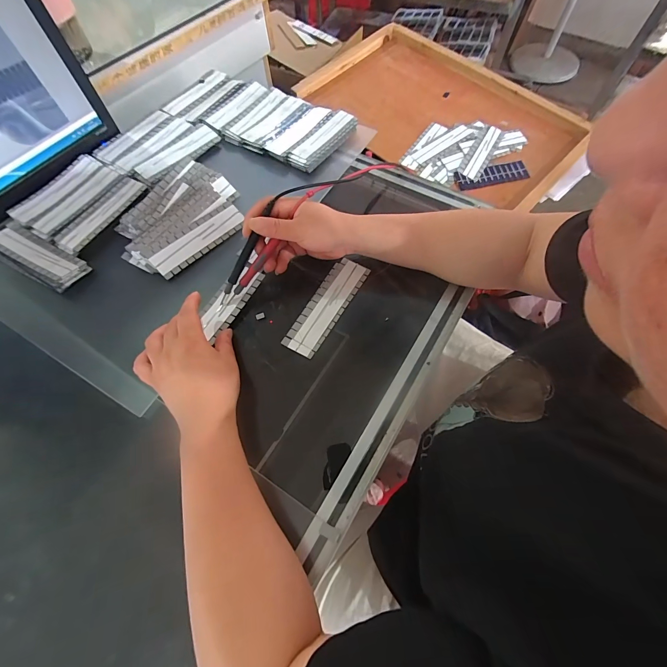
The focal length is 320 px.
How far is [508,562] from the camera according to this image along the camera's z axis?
0.31 metres

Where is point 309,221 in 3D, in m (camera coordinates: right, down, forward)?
(-0.026, -0.119, 0.338)

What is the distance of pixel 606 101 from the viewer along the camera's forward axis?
62.81 inches

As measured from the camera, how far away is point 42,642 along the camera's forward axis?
24.6cm

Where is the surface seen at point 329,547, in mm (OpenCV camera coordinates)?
(-3, 184, 273)

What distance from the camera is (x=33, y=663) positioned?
0.24m

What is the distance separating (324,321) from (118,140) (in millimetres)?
441

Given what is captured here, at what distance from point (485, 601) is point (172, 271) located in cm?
46.5

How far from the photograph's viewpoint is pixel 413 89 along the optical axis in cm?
62.8

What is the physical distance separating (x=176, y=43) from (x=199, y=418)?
658mm

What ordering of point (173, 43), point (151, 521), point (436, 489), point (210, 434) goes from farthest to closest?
point (173, 43)
point (436, 489)
point (151, 521)
point (210, 434)

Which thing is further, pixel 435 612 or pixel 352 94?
pixel 352 94

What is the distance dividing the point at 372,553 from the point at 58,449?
0.37m

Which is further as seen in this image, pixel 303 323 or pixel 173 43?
pixel 173 43

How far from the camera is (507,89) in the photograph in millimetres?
606

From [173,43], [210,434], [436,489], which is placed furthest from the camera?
[173,43]

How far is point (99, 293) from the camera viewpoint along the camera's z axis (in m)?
0.38

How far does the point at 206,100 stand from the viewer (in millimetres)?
538

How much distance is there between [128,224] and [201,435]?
30.7 centimetres

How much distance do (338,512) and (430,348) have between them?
0.19 meters

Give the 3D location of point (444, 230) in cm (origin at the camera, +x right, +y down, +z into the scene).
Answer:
(12.2, -11.2, 34.8)

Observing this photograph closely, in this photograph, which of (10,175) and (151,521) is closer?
(151,521)

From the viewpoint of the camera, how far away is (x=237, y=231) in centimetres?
41.7
